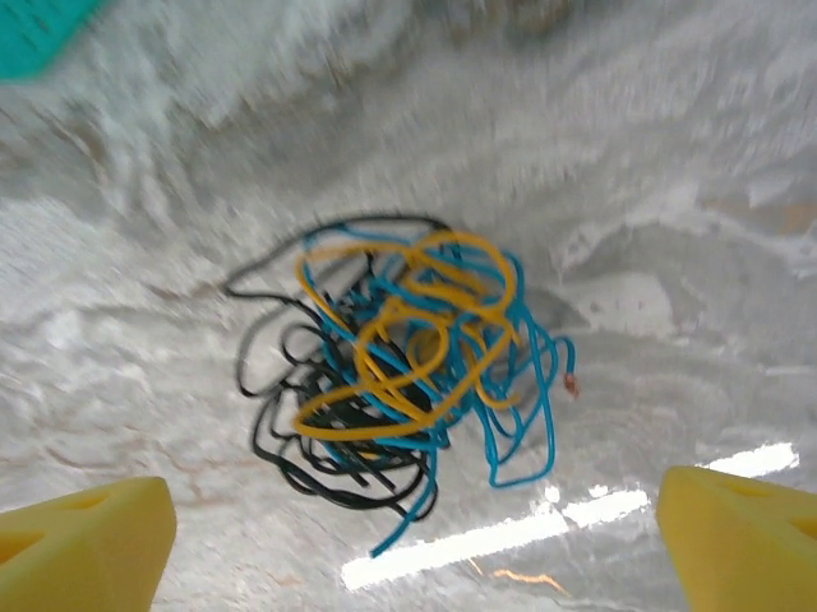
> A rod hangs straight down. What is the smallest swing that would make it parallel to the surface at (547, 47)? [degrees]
approx. 90 deg
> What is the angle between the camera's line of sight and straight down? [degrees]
approx. 19 deg
